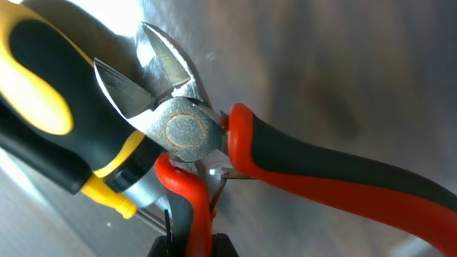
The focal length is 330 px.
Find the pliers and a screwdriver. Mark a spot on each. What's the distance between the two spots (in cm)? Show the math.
Pliers: pixel (356, 184), depth ≈ 7.5 cm
Screwdriver: pixel (36, 68), depth ≈ 9.1 cm
Difference in the image plane ≈ 8.8 cm
Depth difference = 9.1 − 7.5 = 1.6 cm
Straight-line distance = √(difference in the image plane² + depth difference²) = √(8.8² + 1.6²) = 8.9 cm
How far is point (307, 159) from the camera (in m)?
0.076
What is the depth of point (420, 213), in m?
0.077
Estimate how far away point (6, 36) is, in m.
0.090
